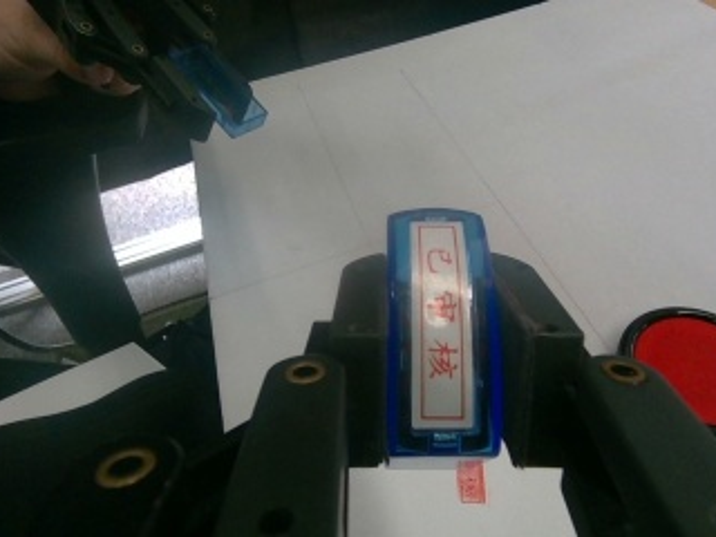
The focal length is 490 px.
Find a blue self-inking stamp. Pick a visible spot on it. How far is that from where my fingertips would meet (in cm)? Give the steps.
Where the fingertips would meet: at (429, 296), depth ≈ 11.2 cm
Blue self-inking stamp: at (441, 296), depth ≈ 9.1 cm
Ahead = object depth - fingertip depth = 9.1 - 11.2 = -2.1 cm
Right of the fingertips ≈ 0.1 cm
Down from the fingertips ≈ -0.1 cm
Distance = √(ahead² + right² + down²) = √((-2.1)² + 0.1² + (-0.1)²) = 2.1 cm
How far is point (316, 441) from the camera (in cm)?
5.7
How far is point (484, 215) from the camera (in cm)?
32.2
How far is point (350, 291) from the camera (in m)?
0.09
